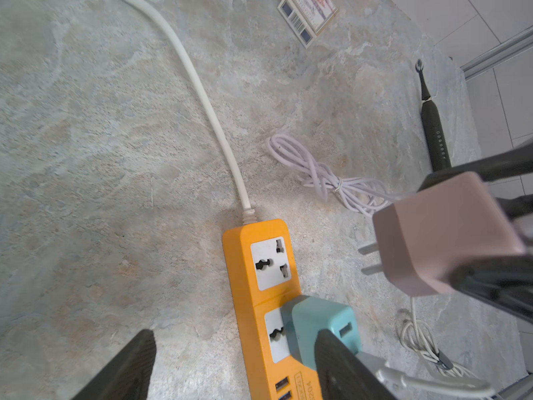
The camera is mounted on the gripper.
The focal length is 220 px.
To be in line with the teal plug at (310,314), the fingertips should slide 48 millimetres right.
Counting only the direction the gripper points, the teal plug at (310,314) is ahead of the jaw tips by 39 millimetres.
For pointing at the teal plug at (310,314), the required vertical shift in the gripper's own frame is down.
